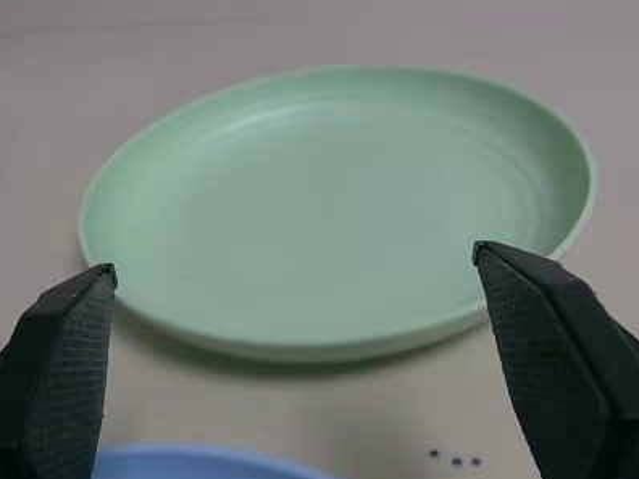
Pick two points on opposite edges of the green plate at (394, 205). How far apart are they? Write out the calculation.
Physical size ≈ 19.3 cm
Endpoints: (84, 257), (594, 172)
Size in pixels = √((594 − 84)² + (257 − 172)²) = 517 px
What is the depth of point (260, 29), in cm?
47.1
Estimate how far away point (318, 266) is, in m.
0.24
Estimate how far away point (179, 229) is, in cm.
27.3
